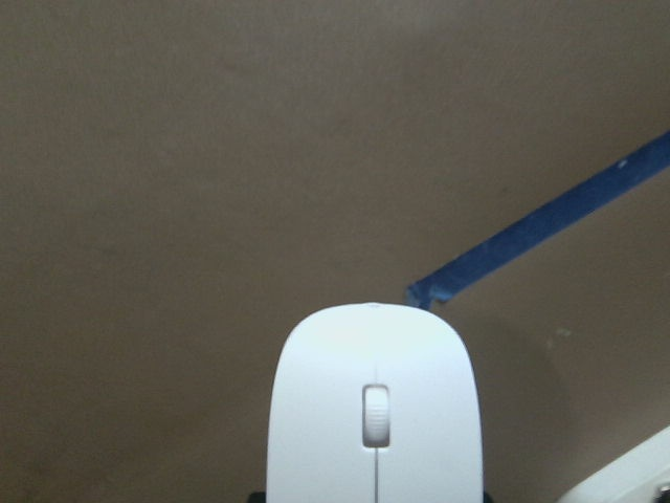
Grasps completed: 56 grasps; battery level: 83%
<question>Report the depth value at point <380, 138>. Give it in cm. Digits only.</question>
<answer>15.3</answer>
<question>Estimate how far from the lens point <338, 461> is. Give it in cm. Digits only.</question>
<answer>12.6</answer>
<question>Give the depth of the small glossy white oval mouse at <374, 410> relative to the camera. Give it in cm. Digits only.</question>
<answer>12.7</answer>
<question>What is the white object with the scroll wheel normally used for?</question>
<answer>Controlling a computer's cursor</answer>
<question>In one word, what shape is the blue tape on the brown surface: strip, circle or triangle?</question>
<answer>Strip</answer>
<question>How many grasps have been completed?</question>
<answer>56 grasps</answer>
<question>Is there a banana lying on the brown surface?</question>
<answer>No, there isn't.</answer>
